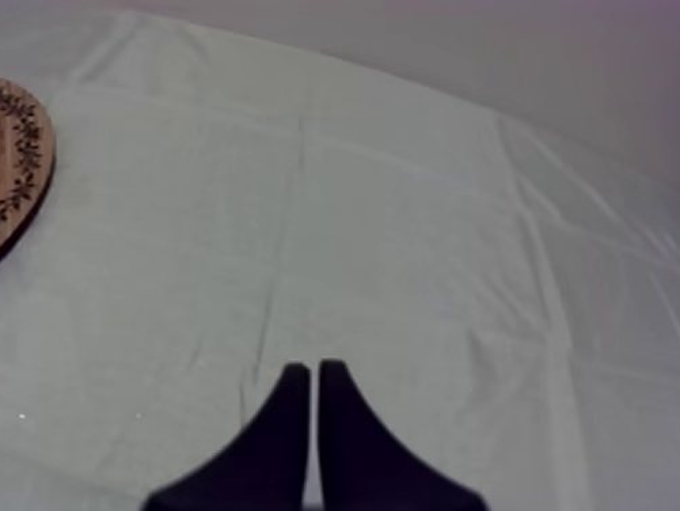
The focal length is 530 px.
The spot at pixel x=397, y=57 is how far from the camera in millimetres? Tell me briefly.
Roughly 602 mm.
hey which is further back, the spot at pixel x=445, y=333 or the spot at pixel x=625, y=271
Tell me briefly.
The spot at pixel x=625, y=271 is farther.
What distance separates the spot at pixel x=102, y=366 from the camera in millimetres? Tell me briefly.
271 mm.
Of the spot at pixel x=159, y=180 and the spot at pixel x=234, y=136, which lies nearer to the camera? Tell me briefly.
The spot at pixel x=159, y=180 is nearer the lens.
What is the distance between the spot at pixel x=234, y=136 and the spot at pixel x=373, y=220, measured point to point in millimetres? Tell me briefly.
147 mm or so.
